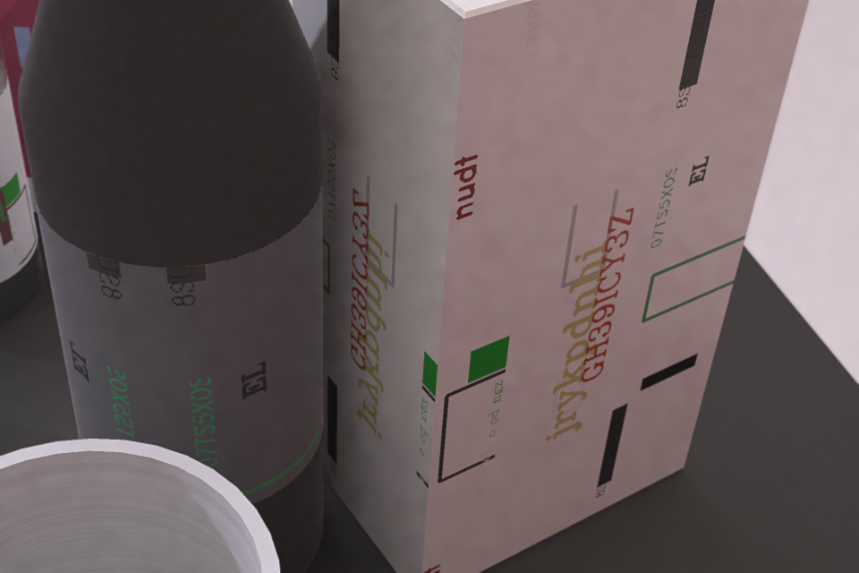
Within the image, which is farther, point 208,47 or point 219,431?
point 219,431

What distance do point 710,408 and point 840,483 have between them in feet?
0.143

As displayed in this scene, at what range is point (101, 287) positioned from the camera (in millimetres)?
255

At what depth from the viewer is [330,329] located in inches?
12.58

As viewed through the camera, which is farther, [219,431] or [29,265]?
[29,265]

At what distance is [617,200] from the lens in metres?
0.276

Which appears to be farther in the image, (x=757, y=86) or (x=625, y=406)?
(x=625, y=406)

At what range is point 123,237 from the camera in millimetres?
245

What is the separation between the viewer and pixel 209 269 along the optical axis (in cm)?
25.1

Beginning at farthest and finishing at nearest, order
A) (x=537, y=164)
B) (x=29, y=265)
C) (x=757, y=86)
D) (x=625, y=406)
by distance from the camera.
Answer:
(x=29, y=265)
(x=625, y=406)
(x=757, y=86)
(x=537, y=164)

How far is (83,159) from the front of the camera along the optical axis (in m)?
0.235

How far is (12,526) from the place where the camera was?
23.7cm

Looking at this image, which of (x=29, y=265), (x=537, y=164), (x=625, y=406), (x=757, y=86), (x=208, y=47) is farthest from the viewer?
(x=29, y=265)

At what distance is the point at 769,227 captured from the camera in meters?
2.031

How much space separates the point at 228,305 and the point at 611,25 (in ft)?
0.308

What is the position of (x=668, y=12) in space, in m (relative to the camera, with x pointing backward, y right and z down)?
(-0.249, 0.047, -0.053)

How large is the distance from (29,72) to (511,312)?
0.362 ft

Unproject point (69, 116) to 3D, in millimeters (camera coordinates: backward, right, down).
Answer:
(-234, -66, -31)

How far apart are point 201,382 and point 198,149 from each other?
0.058 m

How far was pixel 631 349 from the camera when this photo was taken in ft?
1.033

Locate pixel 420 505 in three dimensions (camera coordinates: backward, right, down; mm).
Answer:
(-307, -2, 53)

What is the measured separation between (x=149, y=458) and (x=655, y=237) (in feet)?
0.415

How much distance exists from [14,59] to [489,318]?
21.0cm
